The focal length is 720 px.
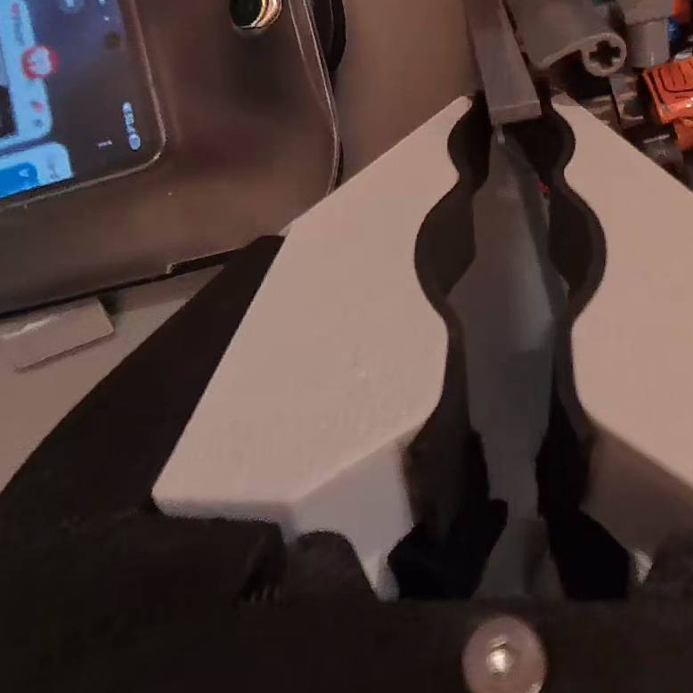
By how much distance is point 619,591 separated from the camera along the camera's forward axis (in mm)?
174

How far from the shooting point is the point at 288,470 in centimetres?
7.3

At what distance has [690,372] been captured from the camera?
0.072 metres

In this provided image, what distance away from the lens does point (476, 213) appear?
0.177m

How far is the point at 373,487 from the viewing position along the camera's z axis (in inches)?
2.89

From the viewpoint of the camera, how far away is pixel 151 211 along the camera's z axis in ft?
0.581

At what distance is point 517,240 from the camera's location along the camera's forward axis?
0.577 feet

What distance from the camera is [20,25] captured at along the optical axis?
17.8 cm
